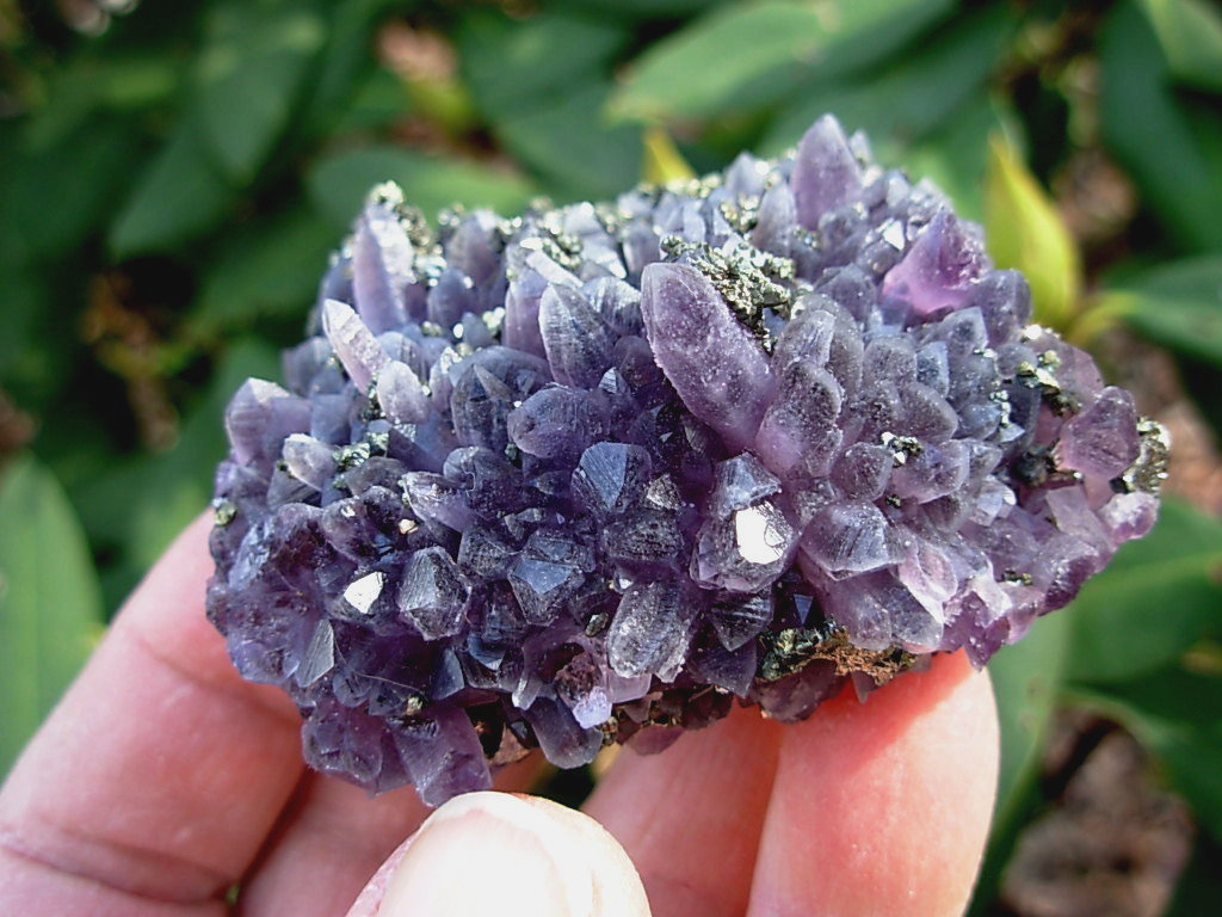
<question>Does the gap between the lens and the yellow-green leaf near (1031, 235) exceed 190 mm? Reply YES or NO.</question>
<answer>YES</answer>
<question>Depth to the blurred green leaf near (414, 179), please. (in millimeters)</question>
<answer>410 mm</answer>
<question>Kindly provide the distance between the yellow-green leaf near (1031, 235) and the surface at (134, 147). (in millimeters)</question>
<answer>230 mm</answer>
